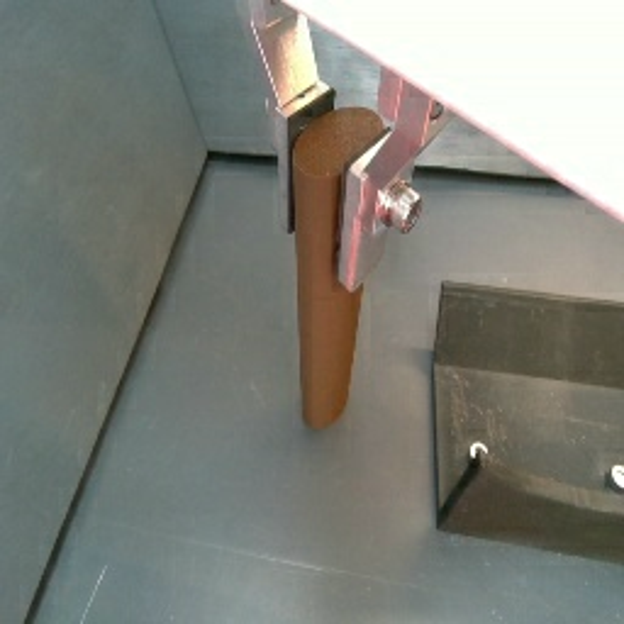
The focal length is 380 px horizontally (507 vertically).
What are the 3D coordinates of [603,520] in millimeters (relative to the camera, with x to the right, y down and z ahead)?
(128, 66, 163)

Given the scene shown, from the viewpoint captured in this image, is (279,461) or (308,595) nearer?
(308,595)

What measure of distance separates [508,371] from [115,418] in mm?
256

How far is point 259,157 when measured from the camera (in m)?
0.367

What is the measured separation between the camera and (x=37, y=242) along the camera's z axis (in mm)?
236

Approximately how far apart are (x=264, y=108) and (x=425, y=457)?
26.4 cm

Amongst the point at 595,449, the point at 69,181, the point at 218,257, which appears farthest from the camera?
the point at 218,257

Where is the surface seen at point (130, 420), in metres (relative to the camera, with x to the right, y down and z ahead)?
(-0.115, 0.052, 0.250)

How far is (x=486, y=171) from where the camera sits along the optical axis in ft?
1.070

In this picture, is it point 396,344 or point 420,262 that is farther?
point 420,262

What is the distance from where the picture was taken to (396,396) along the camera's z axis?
0.247m

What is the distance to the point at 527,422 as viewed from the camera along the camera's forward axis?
0.745ft

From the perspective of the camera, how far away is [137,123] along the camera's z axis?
31.1cm

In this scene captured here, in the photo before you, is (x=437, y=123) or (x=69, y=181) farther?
(x=69, y=181)

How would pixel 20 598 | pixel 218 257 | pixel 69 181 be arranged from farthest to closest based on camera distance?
pixel 218 257 → pixel 69 181 → pixel 20 598

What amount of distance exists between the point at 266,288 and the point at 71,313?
0.131 m

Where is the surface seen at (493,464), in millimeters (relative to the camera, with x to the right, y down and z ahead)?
(77, 46, 155)

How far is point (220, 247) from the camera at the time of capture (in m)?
0.316

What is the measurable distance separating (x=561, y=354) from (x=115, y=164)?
0.325 m

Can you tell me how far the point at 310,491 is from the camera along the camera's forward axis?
8.80 inches

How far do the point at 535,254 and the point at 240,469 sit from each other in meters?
0.250

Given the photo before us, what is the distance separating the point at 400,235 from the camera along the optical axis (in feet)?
1.019

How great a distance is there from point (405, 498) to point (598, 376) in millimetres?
135
